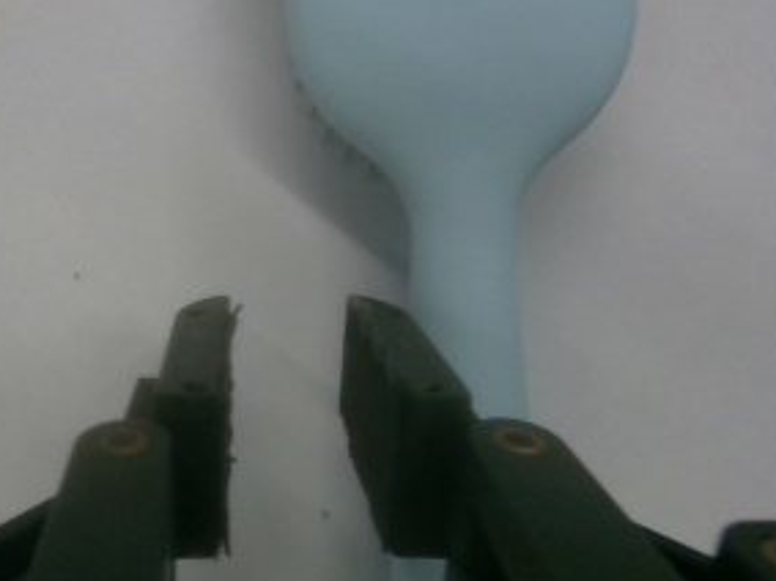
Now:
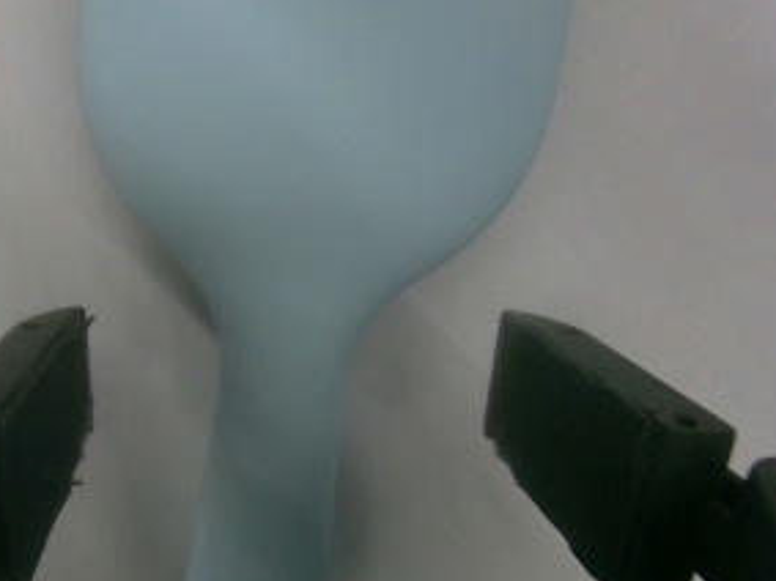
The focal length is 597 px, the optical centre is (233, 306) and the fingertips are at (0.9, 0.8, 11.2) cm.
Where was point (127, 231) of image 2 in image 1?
[298, 176]
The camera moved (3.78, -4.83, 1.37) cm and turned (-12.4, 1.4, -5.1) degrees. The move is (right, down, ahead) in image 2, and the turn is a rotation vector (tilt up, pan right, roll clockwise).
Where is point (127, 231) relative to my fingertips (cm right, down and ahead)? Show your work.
In image 1: (298, 176)
Lens distortion: small
With the camera's turn undone = (298, 176) rotated by (12.4, -1.4, 5.1) degrees = (306, 39)
Parallax in y = 39 − 231 = -192 px
Pixels from centre = 39 − 306 = -267 px
Depth = (focal length × move down − pixels from centre × move ahead) ÷ parallax = (597 × (-4.83) − (-267) × 1.37) ÷ (-192) = (-2883.51 − (-365.79)) ÷ (-192) = -2517.72 ÷ (-192) = 13.1 cm
Right of the camera = (x − centre x) × depth ÷ focal length = (127 − 233) × 13.1 ÷ 597 = -2.3 cm
Down from the camera = (y − centre y) × depth ÷ focal length = (231 − 306) × 13.1 ÷ 597 = -1.6 cm
Offset = (right, down, depth) − fingertips = (-2.3, -1.6, 13.1) − (0.9, 0.8, 11.2) = (-3.2, -2.4, 1.9) cm
Would closing now pinch that exact spot? no
